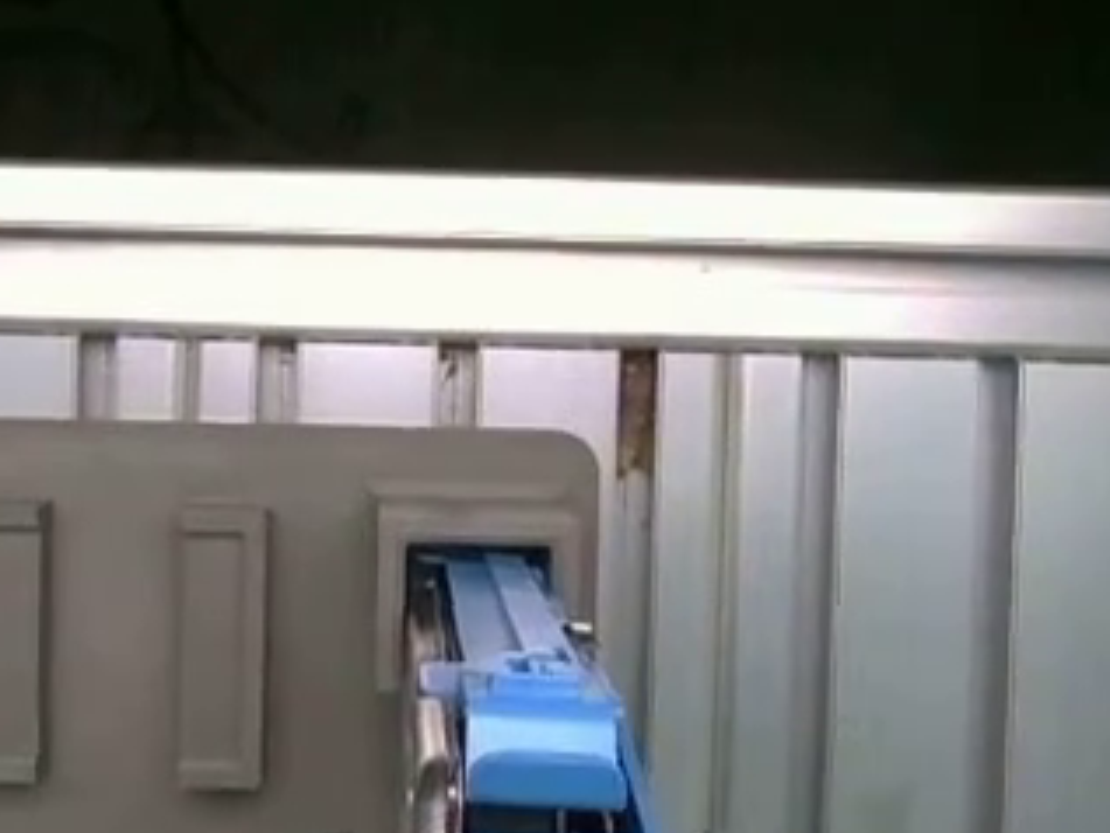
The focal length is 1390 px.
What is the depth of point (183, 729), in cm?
29.1
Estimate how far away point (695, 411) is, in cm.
30.7
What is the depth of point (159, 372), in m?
0.307
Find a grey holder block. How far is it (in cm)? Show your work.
Pixel: (222, 537)
Edge pixels: (222, 505), (222, 789)
Size in pixels = 789 - 505 = 284 px
Actual size: about 5.9 cm
Depth = focal length * actual size / size in pixels = 1390 * 5.9 / 284 = 28.9 cm
